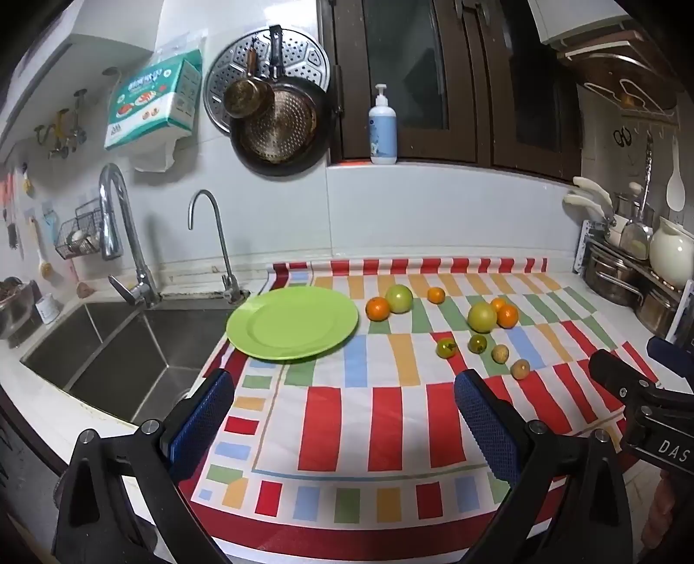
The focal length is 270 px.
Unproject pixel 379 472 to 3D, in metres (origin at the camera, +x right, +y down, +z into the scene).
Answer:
(0.035, 0.172, 0.216)

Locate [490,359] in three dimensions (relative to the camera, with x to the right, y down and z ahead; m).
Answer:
(0.213, 0.094, 0.338)

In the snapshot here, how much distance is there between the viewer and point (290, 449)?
243 millimetres

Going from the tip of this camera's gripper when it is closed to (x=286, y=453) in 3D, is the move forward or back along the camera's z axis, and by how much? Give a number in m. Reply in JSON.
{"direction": "forward", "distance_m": 0.110}

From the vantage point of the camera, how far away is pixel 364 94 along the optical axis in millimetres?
492

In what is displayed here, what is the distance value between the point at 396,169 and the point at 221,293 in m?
0.489

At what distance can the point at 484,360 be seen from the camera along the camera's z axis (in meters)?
0.339

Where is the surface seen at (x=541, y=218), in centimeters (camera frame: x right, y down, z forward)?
(52.1, -20.2, 54.0)

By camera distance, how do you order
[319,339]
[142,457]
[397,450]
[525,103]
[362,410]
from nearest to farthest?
[142,457] → [397,450] → [362,410] → [319,339] → [525,103]

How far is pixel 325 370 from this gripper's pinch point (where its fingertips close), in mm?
229

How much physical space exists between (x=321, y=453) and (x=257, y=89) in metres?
0.568

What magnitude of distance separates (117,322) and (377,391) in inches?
26.70

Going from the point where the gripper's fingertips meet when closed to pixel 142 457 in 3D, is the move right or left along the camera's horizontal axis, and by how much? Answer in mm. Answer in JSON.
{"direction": "left", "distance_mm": 56}

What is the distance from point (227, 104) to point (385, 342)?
51.5 centimetres

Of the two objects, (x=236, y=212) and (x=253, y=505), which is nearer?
(x=253, y=505)

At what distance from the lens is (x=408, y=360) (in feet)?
1.177

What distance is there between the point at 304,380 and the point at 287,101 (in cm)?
49.9

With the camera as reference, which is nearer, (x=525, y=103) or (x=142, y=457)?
(x=142, y=457)

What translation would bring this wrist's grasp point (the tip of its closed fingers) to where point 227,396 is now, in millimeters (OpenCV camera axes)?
(-48, 7, -33)

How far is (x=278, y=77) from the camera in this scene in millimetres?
399

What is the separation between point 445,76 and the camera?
453 millimetres

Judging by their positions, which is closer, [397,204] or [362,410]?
[362,410]

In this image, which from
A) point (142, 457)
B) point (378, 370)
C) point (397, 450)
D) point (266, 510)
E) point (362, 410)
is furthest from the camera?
point (378, 370)

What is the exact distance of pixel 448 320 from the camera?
1.431 ft

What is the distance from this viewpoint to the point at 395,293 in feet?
1.483

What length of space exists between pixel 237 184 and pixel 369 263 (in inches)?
14.19

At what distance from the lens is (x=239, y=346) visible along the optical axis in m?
0.365
